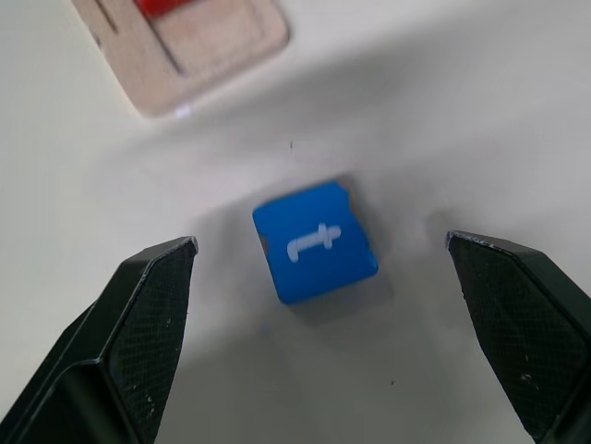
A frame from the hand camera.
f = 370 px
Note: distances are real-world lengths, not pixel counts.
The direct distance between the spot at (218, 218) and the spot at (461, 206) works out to 86 mm.
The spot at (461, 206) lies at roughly 129 mm from the camera.
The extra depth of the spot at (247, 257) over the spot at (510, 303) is 49 mm.
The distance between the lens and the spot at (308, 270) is 106 mm.
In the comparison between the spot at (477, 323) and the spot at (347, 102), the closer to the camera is the spot at (477, 323).
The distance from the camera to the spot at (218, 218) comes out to 128 mm.
